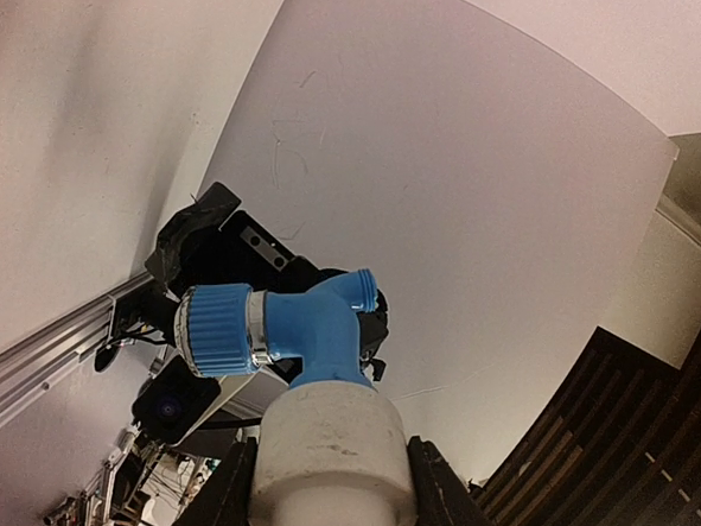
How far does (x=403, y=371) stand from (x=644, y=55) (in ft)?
2.710

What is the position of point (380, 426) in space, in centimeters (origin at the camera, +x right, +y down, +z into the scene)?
(0.7, 3.9, 9.1)

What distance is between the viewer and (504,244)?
81.9 centimetres

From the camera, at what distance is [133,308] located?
0.631 meters

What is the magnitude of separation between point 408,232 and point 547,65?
47.9 cm

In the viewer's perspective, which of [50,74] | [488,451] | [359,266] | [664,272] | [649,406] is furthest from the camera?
[649,406]

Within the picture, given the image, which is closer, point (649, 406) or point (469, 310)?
point (469, 310)

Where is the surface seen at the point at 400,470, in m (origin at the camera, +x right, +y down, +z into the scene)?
(0.011, 0.045, 0.079)

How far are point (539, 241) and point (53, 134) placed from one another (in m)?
0.866

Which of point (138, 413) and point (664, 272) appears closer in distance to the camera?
point (138, 413)

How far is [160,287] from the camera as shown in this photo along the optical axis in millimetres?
720

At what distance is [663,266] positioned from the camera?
1.326 metres

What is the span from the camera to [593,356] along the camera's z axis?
214.6cm

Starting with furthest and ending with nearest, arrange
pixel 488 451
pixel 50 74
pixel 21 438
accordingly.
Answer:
pixel 488 451
pixel 21 438
pixel 50 74

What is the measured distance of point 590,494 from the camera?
1600mm

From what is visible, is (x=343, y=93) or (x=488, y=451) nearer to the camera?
(x=343, y=93)

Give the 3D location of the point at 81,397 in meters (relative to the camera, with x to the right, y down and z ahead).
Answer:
(-0.456, 0.233, 0.557)

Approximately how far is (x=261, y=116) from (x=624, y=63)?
0.742 meters

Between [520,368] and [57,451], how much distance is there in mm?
976

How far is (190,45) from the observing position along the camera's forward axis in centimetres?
46.5

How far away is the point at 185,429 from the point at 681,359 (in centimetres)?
208.4

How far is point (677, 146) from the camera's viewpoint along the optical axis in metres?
0.750

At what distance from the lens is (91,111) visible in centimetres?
34.0
